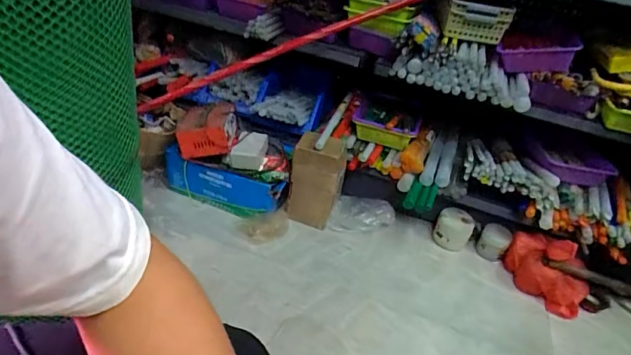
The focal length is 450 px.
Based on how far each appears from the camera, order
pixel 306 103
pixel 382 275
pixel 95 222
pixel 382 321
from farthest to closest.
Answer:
pixel 306 103, pixel 382 275, pixel 382 321, pixel 95 222

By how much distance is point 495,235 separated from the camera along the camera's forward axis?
1.247 metres

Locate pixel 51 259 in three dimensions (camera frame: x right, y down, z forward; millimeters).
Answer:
(-150, 47, 254)

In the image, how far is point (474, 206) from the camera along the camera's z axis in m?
1.231

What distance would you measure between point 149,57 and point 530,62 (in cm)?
105.7

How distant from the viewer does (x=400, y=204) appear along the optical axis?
1291 millimetres

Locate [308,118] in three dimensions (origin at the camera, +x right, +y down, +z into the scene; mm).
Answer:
(-21, -180, 1363)

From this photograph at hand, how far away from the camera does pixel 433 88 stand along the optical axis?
109.8 centimetres

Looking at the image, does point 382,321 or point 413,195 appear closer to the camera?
point 382,321

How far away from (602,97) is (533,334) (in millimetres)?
565

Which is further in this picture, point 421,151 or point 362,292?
point 421,151

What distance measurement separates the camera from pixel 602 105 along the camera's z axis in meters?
0.999

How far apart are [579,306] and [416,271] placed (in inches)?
16.47

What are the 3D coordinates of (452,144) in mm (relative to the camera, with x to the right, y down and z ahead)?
(381, -93, 1244)

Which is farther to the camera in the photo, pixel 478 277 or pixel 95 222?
pixel 478 277

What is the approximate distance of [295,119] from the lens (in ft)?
4.435

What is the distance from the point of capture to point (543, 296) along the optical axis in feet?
3.756

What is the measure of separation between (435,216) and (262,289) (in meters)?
0.542

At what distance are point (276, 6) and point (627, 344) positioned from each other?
1.203m

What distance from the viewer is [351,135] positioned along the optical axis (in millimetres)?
1341

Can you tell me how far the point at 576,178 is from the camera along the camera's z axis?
1.187 metres

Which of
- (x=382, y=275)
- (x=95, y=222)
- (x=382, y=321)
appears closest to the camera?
(x=95, y=222)

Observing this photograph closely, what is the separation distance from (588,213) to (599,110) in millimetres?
274
